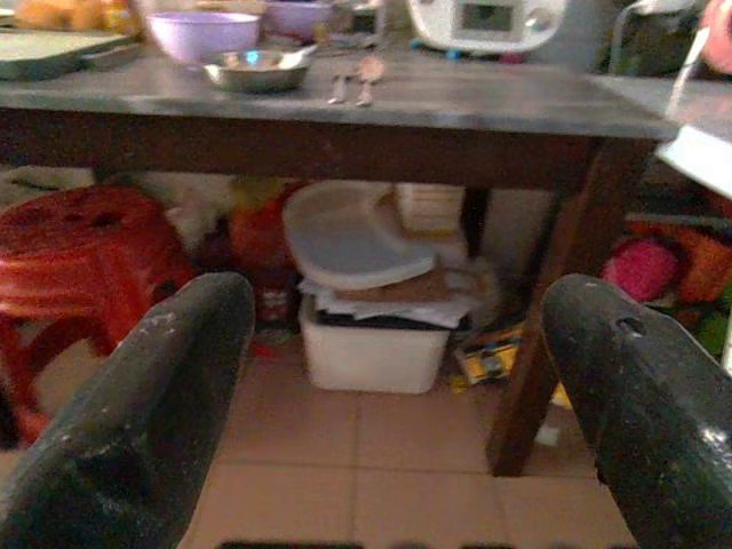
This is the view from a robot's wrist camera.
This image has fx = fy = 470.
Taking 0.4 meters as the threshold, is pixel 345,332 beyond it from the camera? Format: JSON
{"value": true}
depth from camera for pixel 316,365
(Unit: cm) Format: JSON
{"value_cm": 97}
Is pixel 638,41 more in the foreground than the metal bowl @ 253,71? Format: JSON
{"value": false}
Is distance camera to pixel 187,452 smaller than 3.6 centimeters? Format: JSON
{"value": false}
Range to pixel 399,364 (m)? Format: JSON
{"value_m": 0.96}
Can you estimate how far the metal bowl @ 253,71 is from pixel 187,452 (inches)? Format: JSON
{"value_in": 20}
